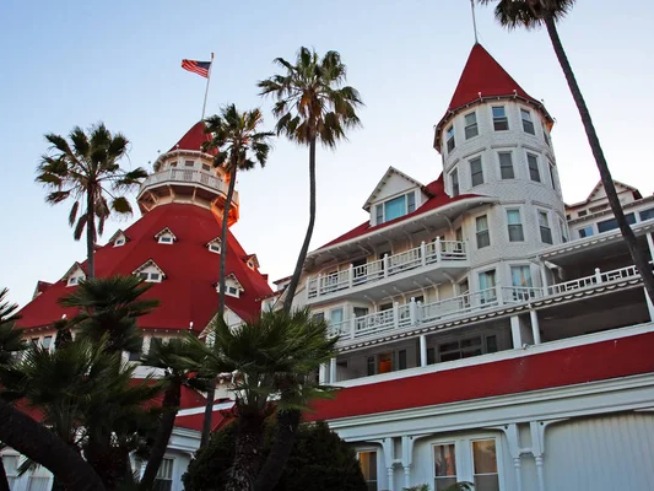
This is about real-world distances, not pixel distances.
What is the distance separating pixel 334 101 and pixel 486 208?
28.2 ft

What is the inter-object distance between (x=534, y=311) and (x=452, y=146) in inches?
522

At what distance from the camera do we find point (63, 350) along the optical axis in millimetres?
13145

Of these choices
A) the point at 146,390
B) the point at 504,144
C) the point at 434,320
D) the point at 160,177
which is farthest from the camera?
the point at 160,177

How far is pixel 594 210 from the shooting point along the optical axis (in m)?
31.4

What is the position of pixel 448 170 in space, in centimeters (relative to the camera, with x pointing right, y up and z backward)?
(645, 401, -3266)

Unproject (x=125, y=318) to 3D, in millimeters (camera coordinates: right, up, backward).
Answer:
(-6045, -2194, -18571)

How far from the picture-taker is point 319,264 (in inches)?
1367

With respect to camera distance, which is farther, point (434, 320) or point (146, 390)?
point (434, 320)

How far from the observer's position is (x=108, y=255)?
49409 mm

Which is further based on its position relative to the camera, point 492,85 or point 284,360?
point 492,85

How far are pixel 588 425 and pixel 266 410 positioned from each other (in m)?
9.38

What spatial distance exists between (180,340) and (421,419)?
26.9ft

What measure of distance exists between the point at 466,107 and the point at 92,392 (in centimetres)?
2464

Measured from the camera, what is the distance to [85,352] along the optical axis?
1365 cm

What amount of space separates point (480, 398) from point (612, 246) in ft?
30.6

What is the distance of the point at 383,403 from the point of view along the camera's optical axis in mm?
21780

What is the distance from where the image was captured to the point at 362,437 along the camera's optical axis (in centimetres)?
2115

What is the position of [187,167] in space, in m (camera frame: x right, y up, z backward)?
(-13.35, 7.44, -58.97)

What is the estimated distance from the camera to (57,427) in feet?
44.2

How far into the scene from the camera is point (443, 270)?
27953 mm

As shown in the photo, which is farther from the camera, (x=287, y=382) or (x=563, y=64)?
(x=563, y=64)

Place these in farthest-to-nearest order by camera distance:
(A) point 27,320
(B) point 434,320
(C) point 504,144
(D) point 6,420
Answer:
(A) point 27,320, (C) point 504,144, (B) point 434,320, (D) point 6,420
